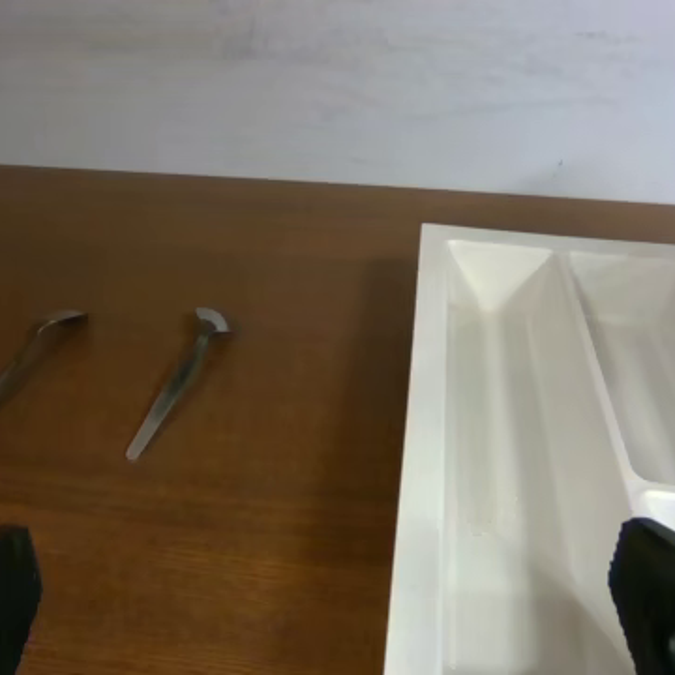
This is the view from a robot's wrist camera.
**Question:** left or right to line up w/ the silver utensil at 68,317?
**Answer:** Left.

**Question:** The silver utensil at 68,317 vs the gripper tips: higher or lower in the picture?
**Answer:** Higher.

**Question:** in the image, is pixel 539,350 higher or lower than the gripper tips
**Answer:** Higher.

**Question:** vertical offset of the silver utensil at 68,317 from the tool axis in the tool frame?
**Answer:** Down by 0.099 metres.

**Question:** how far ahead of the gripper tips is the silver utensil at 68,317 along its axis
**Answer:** Around 0.311 metres.

